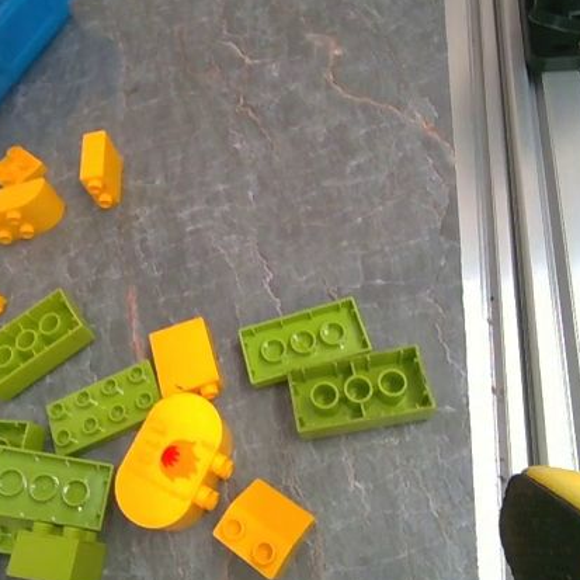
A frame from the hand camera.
The fingertips would come level with the green bricks located at (341, 370) after a forward move of 16.2 cm.
To center the small orange brick located at (263, 525) on the tool axis, the gripper moves 1.2 cm right and 12.4 cm down.
Measured against the claw, the green bricks located at (341, 370) lie right.
Counting only the direction the gripper points, the small orange brick located at (263, 525) is ahead of the jaw tips by 9.9 cm.
